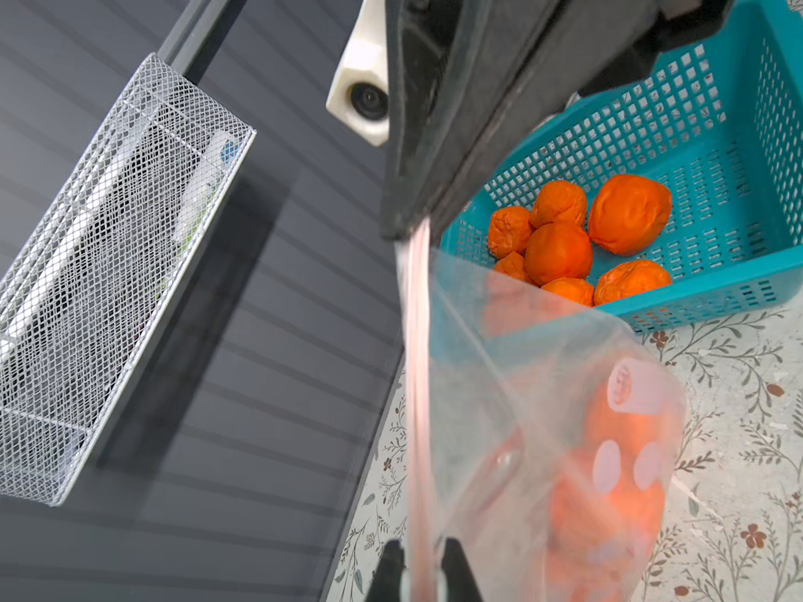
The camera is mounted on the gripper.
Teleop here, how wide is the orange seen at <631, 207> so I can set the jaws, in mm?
70

